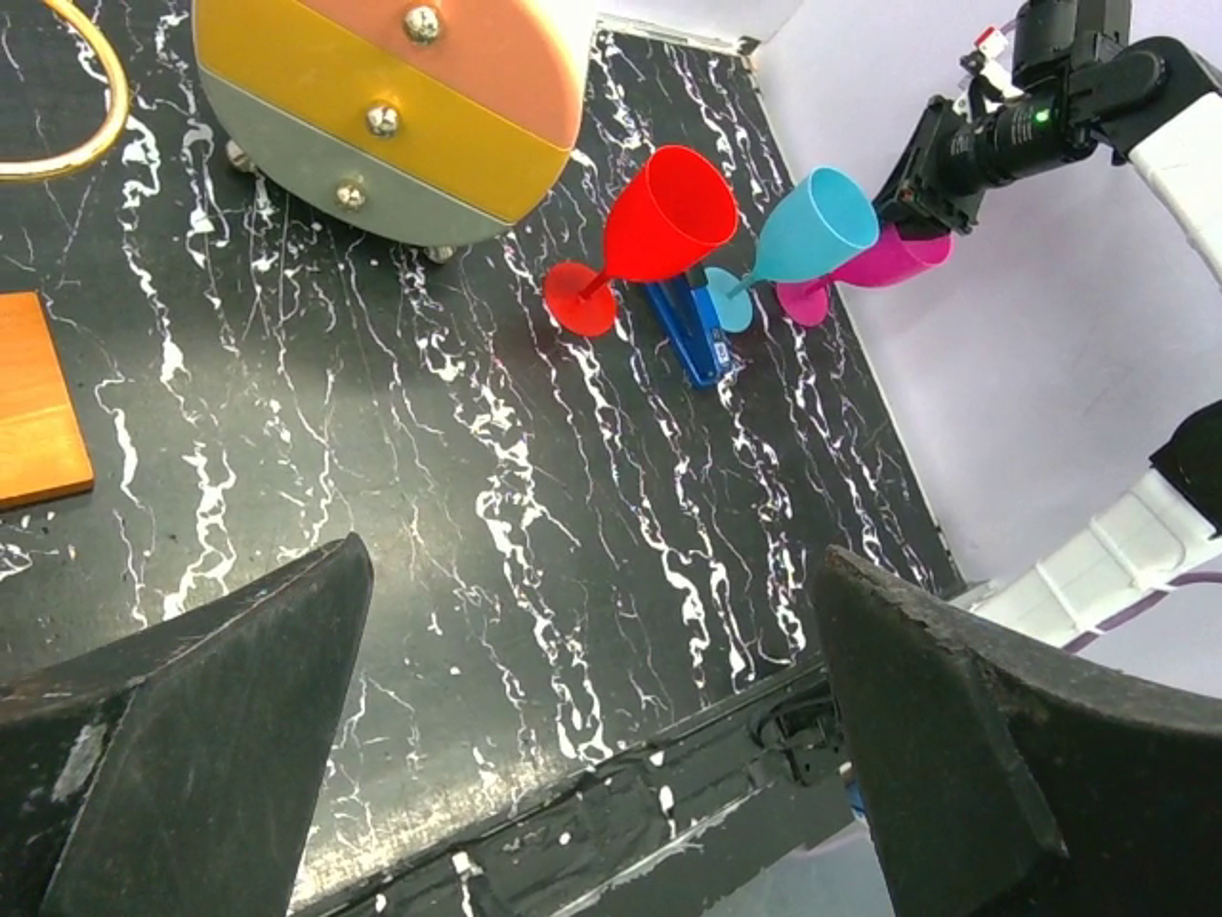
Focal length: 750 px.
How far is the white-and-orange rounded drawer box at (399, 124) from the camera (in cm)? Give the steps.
True span ≈ 23.7 cm
Edge pixels: (222, 124), (579, 124)
Span in the image = 579 − 222 = 357 px
Distance from the camera = focal length × true span / span in the image = 750 × 23.7 / 357 = 49.8 cm
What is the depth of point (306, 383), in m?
0.521
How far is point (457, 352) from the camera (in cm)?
59.3
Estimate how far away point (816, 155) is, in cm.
94.9
